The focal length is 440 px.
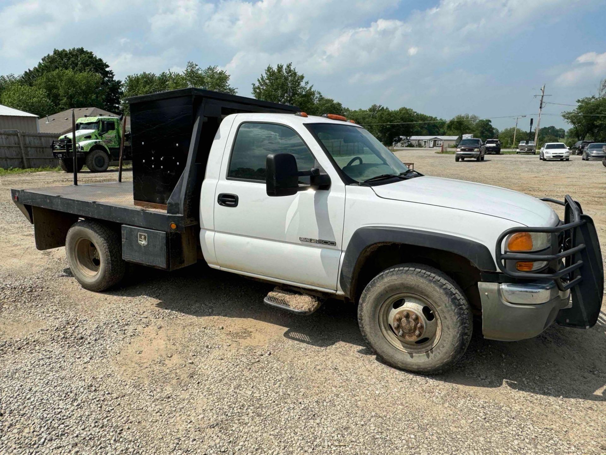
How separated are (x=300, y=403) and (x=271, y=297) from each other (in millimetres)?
1111

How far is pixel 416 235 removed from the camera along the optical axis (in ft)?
10.4

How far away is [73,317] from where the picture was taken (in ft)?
14.2

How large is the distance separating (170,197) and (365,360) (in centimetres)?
228

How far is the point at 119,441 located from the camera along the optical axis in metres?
2.61

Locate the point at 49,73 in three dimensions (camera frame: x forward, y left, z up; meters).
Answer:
(56.09, 32.58, 19.70)

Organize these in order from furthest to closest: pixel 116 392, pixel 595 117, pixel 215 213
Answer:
1. pixel 595 117
2. pixel 215 213
3. pixel 116 392

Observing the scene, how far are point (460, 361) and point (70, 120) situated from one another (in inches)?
1724

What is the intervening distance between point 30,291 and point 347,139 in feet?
13.0

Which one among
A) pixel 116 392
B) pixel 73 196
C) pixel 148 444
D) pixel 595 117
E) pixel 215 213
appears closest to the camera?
pixel 148 444

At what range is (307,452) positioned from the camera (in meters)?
2.54

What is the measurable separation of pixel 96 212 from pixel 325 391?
10.3ft

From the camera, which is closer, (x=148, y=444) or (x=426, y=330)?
(x=148, y=444)

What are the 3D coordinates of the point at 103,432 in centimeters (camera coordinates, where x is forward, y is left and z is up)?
(268, 122, -125)

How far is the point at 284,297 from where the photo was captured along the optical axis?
3.87m

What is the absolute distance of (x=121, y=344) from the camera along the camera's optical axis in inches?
150

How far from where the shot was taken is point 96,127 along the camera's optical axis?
2031 centimetres

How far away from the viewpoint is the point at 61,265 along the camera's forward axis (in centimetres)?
604

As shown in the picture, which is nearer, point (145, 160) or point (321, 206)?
point (321, 206)

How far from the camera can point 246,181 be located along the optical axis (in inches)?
155

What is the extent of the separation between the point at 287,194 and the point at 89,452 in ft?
6.89

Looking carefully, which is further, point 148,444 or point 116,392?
point 116,392

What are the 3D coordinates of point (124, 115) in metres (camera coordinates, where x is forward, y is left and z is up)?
(6.07, 2.48, 1.55)
